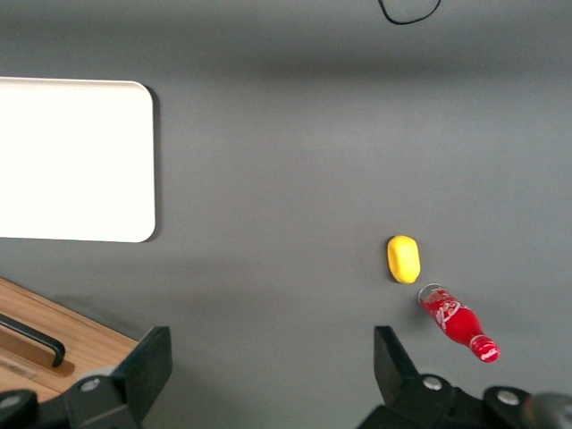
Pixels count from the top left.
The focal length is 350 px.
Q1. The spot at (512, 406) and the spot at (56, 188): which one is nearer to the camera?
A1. the spot at (512, 406)

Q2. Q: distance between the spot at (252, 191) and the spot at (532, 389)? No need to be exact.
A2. 0.63m

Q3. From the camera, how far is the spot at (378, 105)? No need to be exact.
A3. 0.56m

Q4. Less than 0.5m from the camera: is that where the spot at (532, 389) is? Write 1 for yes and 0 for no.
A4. 0

